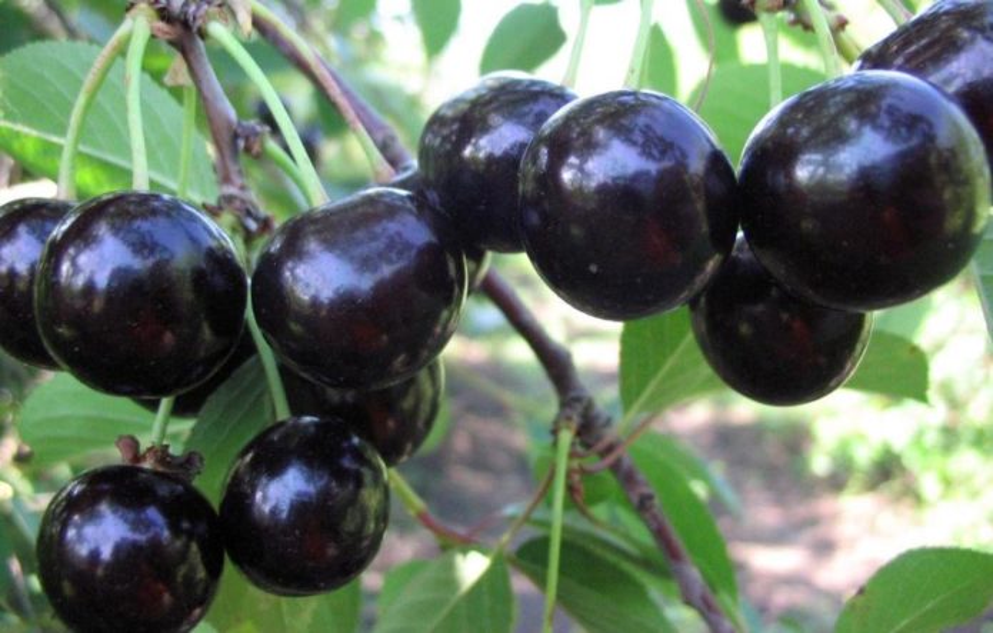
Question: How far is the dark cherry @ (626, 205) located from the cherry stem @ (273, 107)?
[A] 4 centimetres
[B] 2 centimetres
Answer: A

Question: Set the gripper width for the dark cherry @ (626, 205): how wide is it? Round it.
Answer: 2 centimetres.

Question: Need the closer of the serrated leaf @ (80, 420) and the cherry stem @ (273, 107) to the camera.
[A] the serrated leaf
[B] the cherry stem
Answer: B

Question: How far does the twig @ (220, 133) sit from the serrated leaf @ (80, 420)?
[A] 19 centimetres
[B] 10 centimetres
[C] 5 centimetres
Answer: C

